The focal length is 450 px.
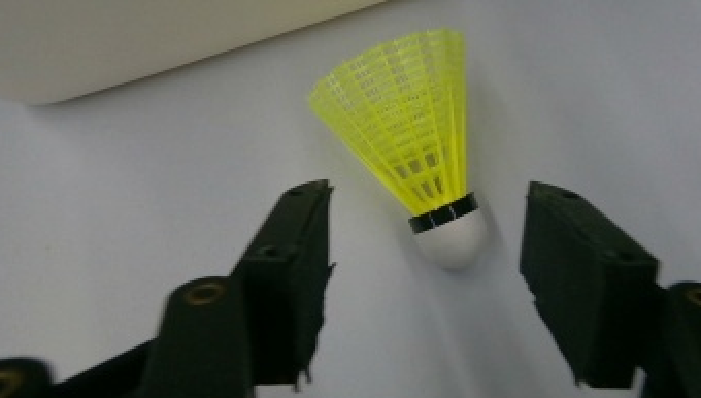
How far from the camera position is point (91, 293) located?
0.624 feet

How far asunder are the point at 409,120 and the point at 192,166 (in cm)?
10.4

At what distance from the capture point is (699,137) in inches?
7.23

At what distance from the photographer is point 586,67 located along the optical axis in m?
0.200

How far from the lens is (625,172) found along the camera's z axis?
0.182m

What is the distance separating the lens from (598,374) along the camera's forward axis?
0.239 ft

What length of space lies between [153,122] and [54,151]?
47 mm

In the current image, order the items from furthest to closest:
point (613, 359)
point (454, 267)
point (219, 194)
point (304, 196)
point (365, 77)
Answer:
point (219, 194) → point (454, 267) → point (365, 77) → point (304, 196) → point (613, 359)

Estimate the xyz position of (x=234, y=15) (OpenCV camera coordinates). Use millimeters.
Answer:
(-49, -78, 191)

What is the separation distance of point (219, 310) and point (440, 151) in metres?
0.110

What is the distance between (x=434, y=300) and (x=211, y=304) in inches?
4.82

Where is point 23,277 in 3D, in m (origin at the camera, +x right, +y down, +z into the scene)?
(-0.135, 0.032, 0.196)

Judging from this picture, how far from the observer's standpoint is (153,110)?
217 millimetres

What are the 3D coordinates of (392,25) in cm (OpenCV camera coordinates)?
(2.1, -8.6, 21.9)

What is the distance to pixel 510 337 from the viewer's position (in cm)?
16.7

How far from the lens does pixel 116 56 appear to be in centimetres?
19.4

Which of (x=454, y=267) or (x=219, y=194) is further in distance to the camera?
(x=219, y=194)

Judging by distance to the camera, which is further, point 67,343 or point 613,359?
point 67,343

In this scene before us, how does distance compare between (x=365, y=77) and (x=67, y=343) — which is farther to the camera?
(x=67, y=343)

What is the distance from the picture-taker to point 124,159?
0.210 m

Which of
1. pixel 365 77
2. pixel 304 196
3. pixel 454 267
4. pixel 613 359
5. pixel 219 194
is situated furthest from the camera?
pixel 219 194

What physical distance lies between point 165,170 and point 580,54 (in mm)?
199

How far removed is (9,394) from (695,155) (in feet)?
0.754
